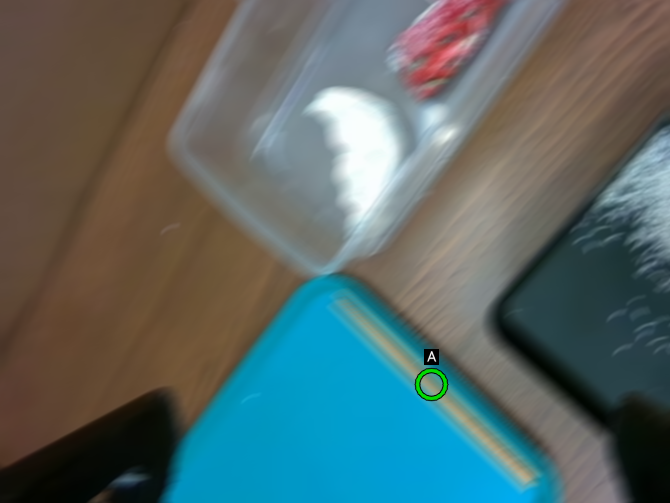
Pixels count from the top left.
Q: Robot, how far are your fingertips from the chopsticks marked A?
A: ~333 mm
